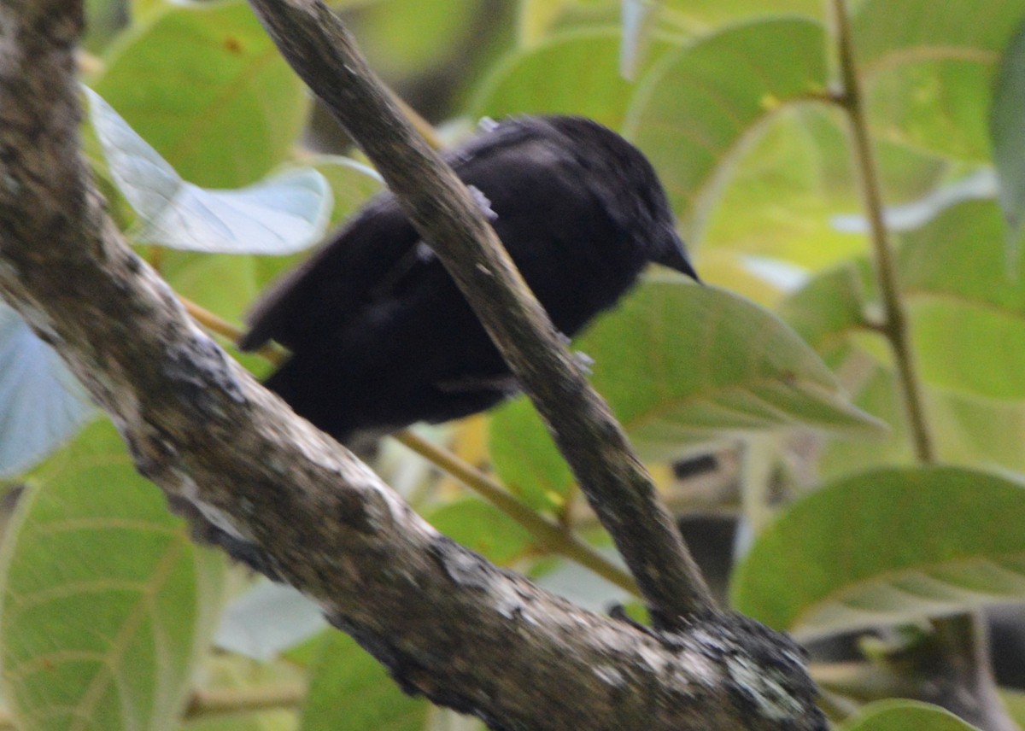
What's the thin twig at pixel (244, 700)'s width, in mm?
7 millimeters.
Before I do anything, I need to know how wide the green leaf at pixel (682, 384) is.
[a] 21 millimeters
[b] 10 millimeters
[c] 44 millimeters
[c] 44 millimeters
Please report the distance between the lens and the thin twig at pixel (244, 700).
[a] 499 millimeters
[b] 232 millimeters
[a] 499 millimeters
